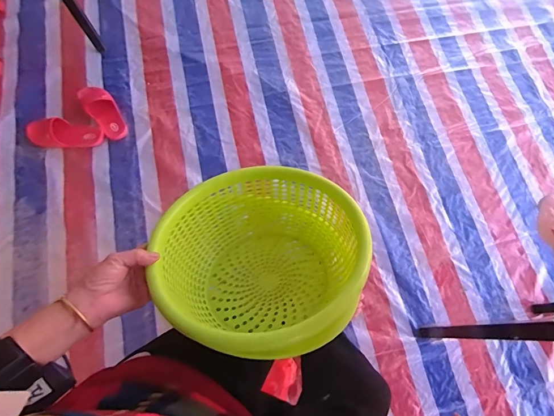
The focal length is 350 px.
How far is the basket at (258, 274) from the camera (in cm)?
55.7
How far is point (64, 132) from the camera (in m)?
1.030
